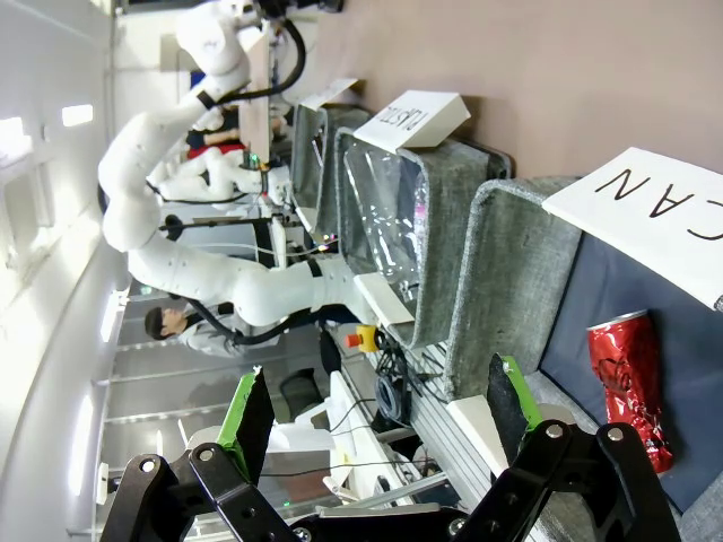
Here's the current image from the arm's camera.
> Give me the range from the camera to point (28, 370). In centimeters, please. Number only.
204.0
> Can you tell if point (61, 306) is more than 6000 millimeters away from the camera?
No.
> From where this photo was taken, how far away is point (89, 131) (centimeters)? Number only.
371.3
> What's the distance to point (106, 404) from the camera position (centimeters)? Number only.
318.0
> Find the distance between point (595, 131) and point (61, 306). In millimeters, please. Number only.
3647
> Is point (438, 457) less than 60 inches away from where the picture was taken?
Yes.
